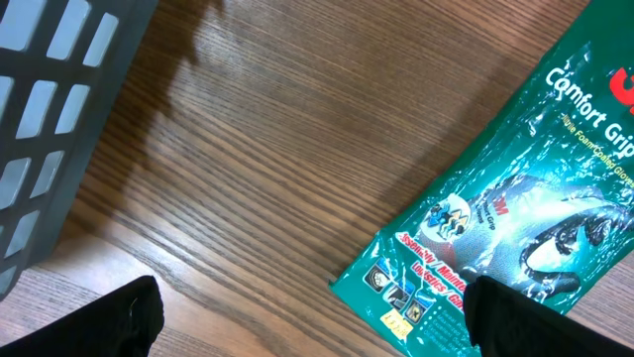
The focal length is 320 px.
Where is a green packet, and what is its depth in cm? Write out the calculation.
Location: (520, 218)
Edge pixels: (476, 140), (611, 265)
Size in the image = sqrt((611 - 476)^2 + (265 - 140)^2) = 184 px
Actual size ≈ 12.1 cm
Depth = focal length * actual size / size in the image = 320 * 12.1 / 184 = 21.0 cm
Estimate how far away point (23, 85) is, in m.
0.119
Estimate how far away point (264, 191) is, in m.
0.216
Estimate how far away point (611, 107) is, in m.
0.187
